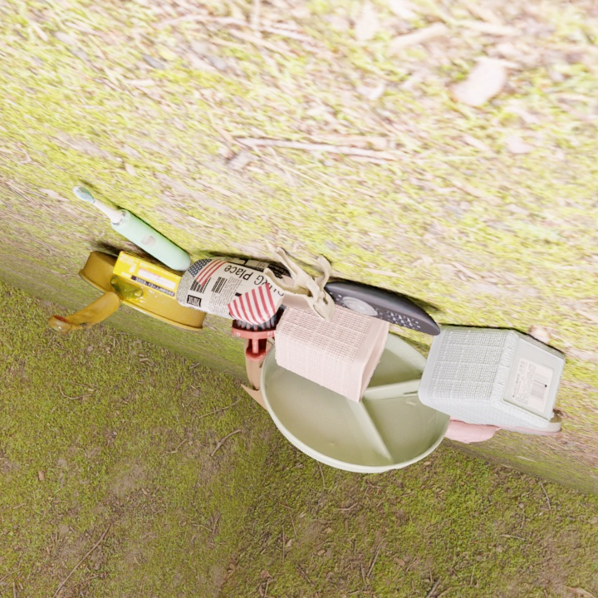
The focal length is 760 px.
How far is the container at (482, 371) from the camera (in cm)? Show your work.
Opposite edges: (420, 380), (560, 379)
Actual size ≈ 14.4 cm
Size in the image = sqrt((560 - 420)^2 + (380 - 379)^2) = 140 px
Distance = focal length * actual size / size in the image = 760 * 14.4 / 140 = 78.2 cm
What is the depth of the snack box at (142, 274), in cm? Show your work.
Opposite edges: (116, 261), (177, 285)
Actual size ≈ 8.7 cm
Size in the image = sqrt((177 - 116)^2 + (285 - 261)^2) = 66 px
Distance = focal length * actual size / size in the image = 760 * 8.7 / 66 = 100.2 cm
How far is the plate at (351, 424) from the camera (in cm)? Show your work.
Opposite edges: (270, 416), (448, 416)
Actual size ≈ 21.3 cm
Size in the image = 448 - 270 = 178 px
Distance = focal length * actual size / size in the image = 760 * 21.3 / 178 = 90.9 cm
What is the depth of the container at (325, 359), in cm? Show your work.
Opposite edges: (279, 321), (377, 364)
Actual size ≈ 12.3 cm
Size in the image = sqrt((377 - 279)^2 + (364 - 321)^2) = 107 px
Distance = focal length * actual size / size in the image = 760 * 12.3 / 107 = 87.4 cm
